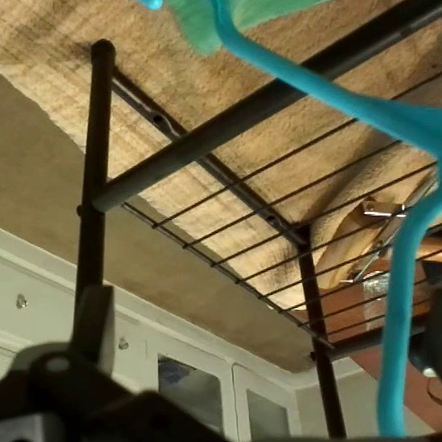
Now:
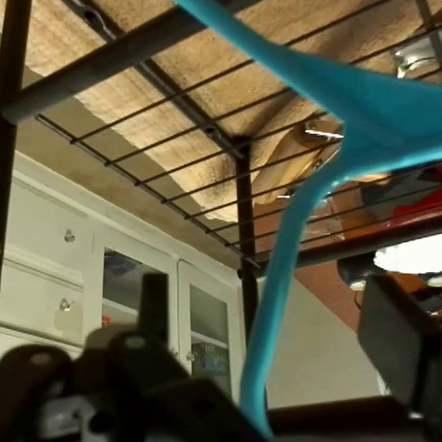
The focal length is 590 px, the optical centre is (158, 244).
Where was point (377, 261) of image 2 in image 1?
out of view
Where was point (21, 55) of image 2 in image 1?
[105, 151]
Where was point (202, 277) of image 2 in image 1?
[258, 381]
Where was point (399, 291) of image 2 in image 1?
moved
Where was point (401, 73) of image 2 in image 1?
out of view
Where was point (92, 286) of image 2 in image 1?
hidden
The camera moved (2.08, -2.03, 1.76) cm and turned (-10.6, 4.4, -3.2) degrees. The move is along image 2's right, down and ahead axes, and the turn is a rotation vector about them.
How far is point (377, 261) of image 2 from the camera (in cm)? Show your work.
In image 1: out of view, so can't triangulate
Depth by eye ~ 72.4 cm
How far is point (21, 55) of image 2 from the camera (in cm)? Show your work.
In image 1: (105, 151)
Lens distortion: small
Corrected for the turn = (105, 151) rotated by (10.6, -4.4, 3.2) degrees = (64, 28)
Disparity in x = 64 - 21 = 43 px
Pixels from centre = 64 - 158 = -94 px
Depth = (focal length * move right - pixels from centre * move ahead) / disparity = (590 * 2.08 - (-94) * 1.76) / 43 = (1227.2 - (-165.44)) / 43 = 1392.64 / 43 = 32.4 cm
